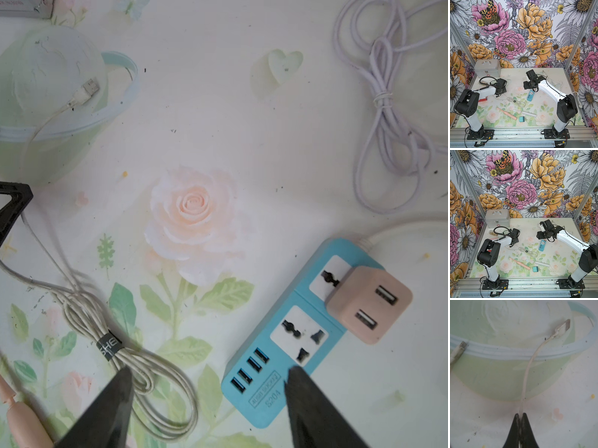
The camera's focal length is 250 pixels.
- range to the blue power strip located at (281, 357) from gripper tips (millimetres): 134
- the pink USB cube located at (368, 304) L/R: right
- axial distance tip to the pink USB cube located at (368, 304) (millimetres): 59
